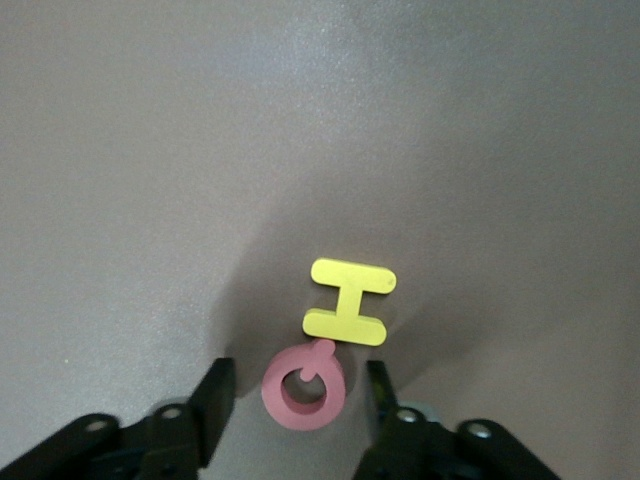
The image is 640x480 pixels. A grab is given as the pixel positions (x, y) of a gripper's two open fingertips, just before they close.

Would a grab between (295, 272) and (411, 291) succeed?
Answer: Yes

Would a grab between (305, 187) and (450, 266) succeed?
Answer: No

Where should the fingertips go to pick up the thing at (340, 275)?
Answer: [[282, 288], [418, 310]]

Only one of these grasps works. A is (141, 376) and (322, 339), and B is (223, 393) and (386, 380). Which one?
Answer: B

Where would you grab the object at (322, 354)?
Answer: [[236, 373], [373, 397]]

